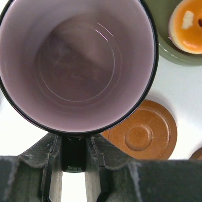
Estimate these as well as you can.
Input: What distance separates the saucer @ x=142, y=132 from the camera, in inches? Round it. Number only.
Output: 11
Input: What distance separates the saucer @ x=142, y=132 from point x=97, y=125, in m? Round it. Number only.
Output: 0.18
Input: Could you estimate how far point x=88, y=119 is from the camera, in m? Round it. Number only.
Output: 0.12
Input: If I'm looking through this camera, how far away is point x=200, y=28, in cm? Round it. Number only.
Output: 23
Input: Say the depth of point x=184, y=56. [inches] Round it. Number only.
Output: 10
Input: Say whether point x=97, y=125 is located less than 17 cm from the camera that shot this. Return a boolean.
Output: true
